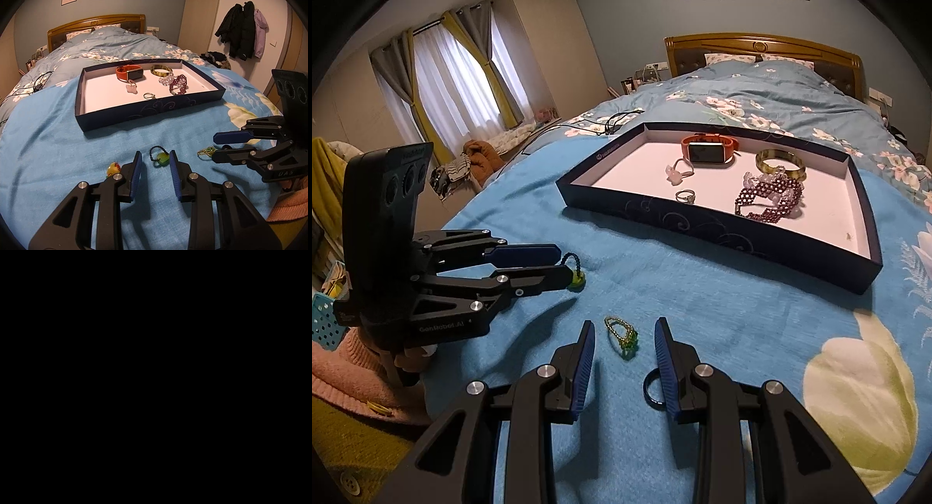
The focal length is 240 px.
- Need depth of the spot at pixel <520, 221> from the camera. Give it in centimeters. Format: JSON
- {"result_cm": 26.2}
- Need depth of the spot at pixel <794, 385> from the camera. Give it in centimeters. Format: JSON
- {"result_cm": 9.1}
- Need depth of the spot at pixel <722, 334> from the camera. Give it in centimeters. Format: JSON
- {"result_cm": 12.4}
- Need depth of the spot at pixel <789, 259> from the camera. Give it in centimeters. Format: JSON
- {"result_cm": 13.0}
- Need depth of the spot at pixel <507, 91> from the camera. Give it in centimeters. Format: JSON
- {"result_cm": 175.0}
